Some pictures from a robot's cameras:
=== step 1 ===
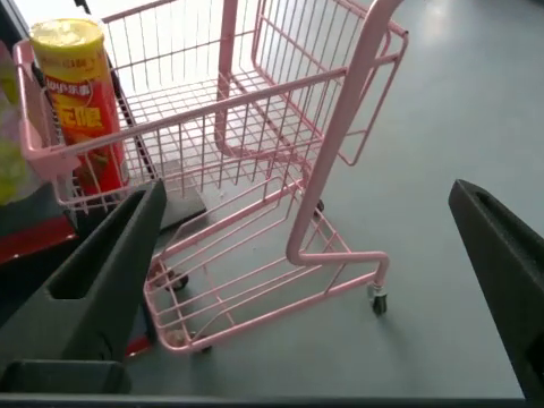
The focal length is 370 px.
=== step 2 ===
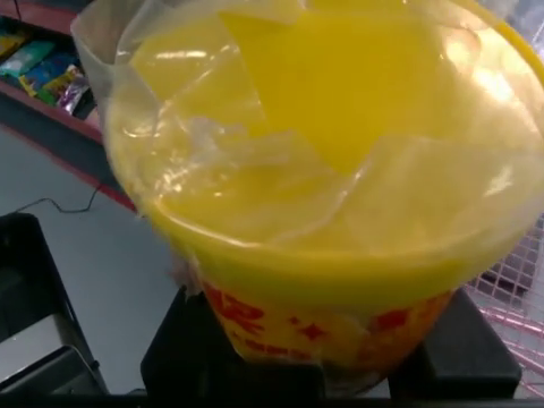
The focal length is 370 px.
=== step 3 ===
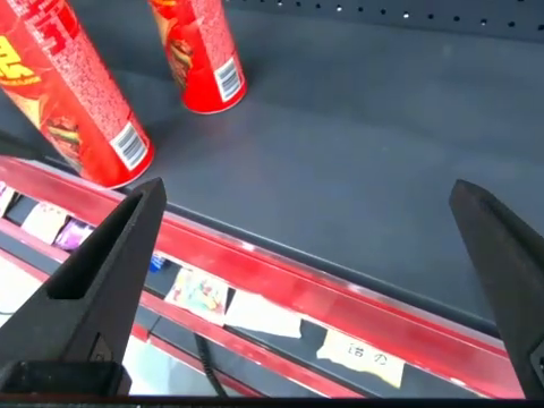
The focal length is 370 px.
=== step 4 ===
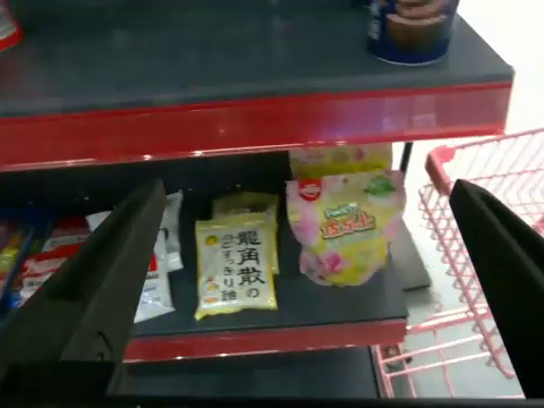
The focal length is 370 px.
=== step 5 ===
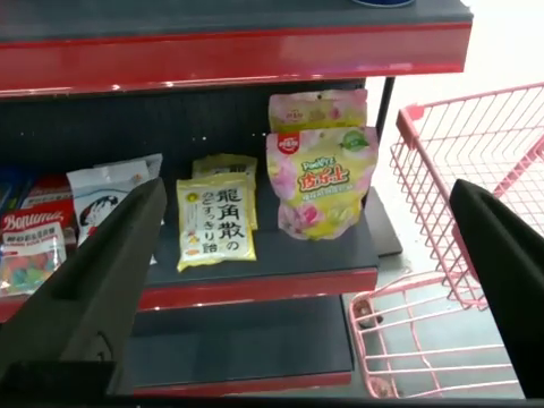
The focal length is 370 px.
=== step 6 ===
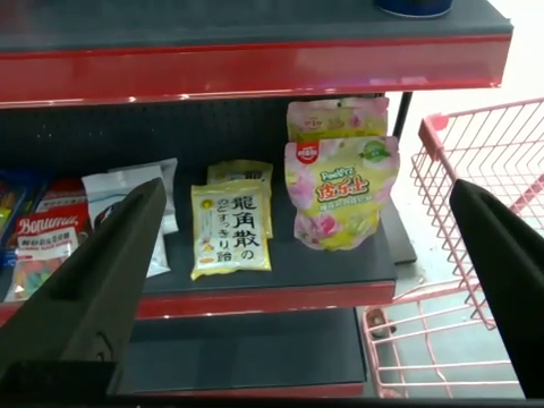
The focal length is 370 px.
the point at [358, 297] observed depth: 2 feet
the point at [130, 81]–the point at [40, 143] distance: 2 feet
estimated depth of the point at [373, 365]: 3 feet
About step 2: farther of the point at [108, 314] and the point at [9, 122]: the point at [9, 122]
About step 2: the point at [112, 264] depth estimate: 5 feet
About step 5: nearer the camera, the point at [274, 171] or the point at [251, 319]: the point at [274, 171]
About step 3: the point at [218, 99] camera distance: 1 foot
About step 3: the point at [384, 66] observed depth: 1 foot
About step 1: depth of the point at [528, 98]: 5 feet
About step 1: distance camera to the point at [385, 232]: 4 feet
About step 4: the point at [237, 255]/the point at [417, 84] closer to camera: the point at [417, 84]
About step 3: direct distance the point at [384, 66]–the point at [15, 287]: 5 feet
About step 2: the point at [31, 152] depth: 6 feet
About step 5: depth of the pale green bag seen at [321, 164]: 2 feet
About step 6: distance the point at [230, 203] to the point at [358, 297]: 1 foot
